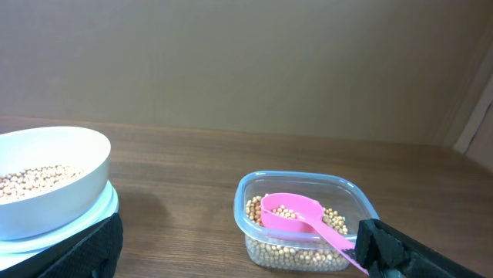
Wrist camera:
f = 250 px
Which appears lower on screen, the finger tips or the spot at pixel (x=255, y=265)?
the spot at pixel (x=255, y=265)

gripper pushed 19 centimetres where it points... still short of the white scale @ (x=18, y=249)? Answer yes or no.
no

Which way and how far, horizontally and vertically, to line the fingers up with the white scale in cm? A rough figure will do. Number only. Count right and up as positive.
(-22, -12)

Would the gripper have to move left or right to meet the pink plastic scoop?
right

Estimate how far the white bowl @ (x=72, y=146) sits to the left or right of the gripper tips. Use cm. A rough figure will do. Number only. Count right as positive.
-25

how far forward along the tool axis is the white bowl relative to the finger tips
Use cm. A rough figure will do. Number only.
24

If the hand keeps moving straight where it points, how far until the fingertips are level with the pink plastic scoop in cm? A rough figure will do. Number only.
18

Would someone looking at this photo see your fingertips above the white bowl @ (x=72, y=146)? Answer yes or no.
no

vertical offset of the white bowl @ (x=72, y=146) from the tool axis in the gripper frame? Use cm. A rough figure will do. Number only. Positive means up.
-9

